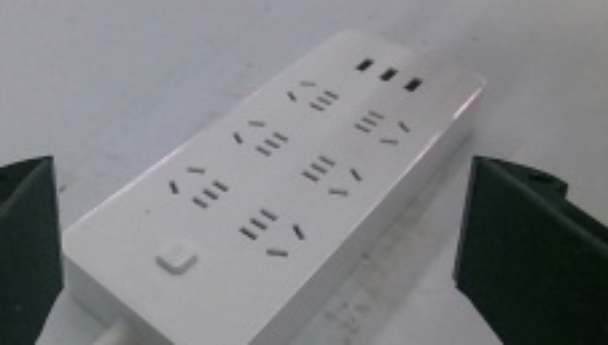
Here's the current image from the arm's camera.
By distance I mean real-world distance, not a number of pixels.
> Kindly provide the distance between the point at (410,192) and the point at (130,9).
roughly 25.4 cm
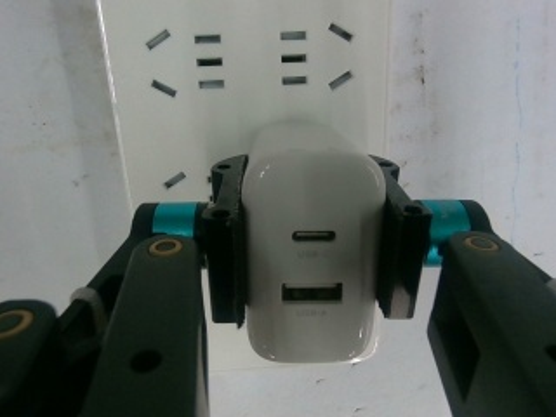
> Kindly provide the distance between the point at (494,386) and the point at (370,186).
roughly 4.5 cm
